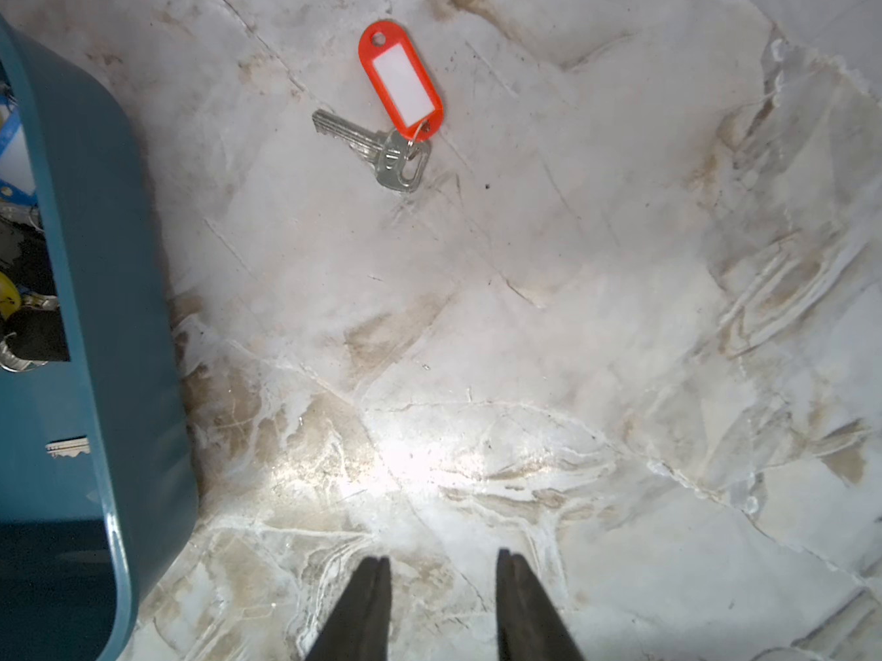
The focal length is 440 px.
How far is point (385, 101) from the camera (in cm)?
18.8
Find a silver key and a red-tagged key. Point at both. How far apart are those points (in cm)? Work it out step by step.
Silver key: pixel (385, 148), depth ≈ 19.4 cm
Red-tagged key: pixel (385, 50), depth ≈ 18.6 cm
Offset across the image ≈ 3.6 cm
Depth offset = 19.4 - 18.6 = 0.8 cm
Straight-line distance = √(offset across the image² + depth offset²) = √(3.6² + 0.8²) = 3.7 cm
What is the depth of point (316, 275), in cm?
20.4
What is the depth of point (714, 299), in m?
0.199
